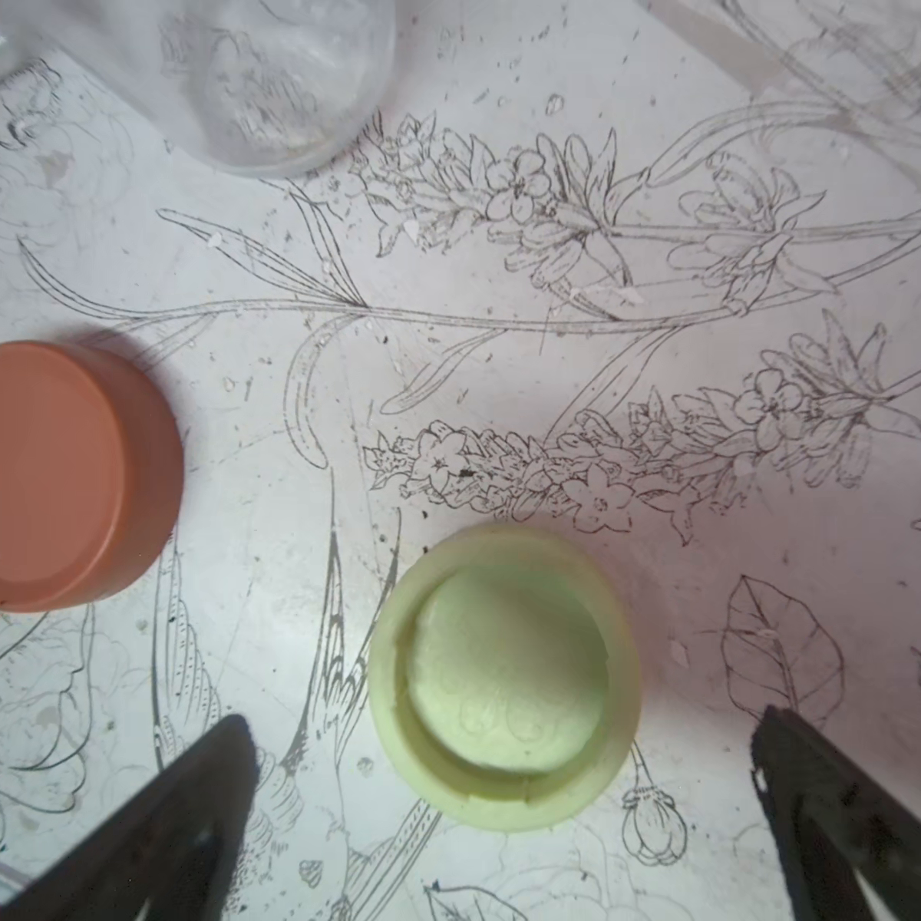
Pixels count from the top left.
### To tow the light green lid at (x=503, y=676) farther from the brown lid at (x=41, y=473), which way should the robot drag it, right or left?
right

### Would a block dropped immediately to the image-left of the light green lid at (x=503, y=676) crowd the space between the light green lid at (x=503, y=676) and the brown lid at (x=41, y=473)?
yes

